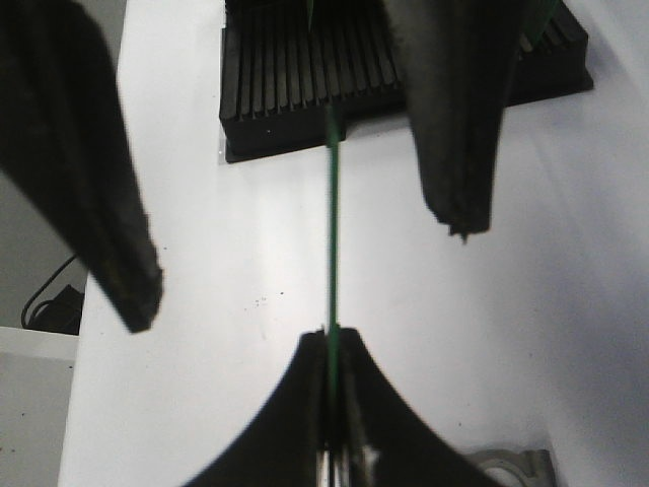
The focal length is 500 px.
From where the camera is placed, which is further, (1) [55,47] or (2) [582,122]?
(2) [582,122]

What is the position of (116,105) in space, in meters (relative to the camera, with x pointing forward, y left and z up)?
(0.101, 0.041, 0.026)

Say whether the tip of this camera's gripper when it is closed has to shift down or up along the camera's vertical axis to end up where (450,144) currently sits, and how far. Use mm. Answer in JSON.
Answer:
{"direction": "up", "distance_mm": 49}

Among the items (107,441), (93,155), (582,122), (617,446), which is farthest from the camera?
(582,122)

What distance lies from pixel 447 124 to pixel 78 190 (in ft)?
0.225

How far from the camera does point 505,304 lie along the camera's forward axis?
0.288 m

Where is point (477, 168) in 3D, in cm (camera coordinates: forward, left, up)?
(10.1, -3.1, 1.3)

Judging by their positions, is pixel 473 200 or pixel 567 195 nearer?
pixel 473 200

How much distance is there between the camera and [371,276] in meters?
0.313

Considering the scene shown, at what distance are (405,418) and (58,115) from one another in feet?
0.242

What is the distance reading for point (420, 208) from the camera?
1.085 feet

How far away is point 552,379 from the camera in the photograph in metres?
0.264

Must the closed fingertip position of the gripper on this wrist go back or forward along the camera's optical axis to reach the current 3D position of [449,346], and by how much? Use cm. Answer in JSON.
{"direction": "forward", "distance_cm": 16.6}

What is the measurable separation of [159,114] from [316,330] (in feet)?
0.787

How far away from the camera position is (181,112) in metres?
0.418

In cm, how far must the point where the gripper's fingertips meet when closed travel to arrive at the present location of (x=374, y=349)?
17.9

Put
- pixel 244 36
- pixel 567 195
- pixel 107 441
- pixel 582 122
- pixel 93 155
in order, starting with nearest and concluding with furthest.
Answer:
pixel 93 155
pixel 107 441
pixel 567 195
pixel 582 122
pixel 244 36

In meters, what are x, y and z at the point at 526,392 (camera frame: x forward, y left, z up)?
(0.263, -0.108, -0.084)

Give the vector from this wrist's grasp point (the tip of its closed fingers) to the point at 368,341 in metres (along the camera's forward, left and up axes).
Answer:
(0.176, -0.025, -0.032)

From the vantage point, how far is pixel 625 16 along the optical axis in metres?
0.382

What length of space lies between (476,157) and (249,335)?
0.770ft

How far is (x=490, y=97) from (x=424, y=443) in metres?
0.060

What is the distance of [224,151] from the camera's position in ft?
1.272

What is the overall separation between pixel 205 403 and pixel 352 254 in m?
0.126

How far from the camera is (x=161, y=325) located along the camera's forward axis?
1.059 ft

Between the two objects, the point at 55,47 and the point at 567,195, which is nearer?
the point at 55,47

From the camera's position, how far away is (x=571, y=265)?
293mm
